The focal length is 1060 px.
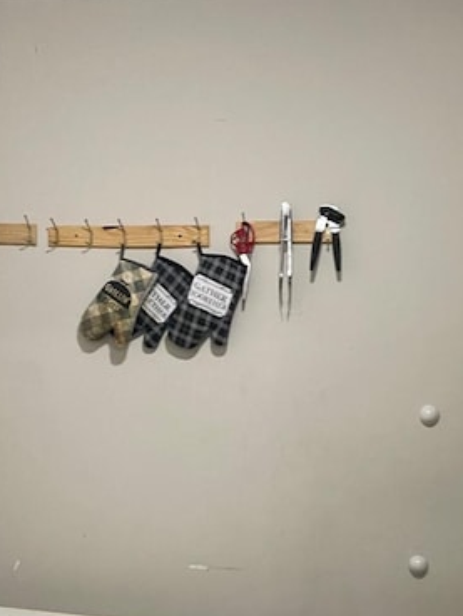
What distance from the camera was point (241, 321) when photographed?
2.95 meters

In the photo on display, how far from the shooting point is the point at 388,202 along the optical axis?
9.43 feet

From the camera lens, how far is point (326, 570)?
9.31ft

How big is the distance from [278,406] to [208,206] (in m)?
0.59

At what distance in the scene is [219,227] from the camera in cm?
298

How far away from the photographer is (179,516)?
295 centimetres

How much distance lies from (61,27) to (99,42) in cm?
12

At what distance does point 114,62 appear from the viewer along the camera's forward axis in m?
3.08

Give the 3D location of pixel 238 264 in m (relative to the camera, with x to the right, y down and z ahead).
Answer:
(0.02, -0.11, 2.95)

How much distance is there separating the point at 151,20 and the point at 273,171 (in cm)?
54

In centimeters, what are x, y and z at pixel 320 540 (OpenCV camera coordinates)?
(24, 63, 285)

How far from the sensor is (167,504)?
2.96 meters

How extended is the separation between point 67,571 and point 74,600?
0.28 feet

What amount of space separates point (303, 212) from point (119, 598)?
1205 millimetres

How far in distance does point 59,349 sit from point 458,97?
4.24ft

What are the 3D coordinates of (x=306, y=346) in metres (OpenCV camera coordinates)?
(0.20, 0.11, 2.90)

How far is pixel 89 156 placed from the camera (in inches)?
122

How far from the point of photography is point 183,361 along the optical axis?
2981 millimetres
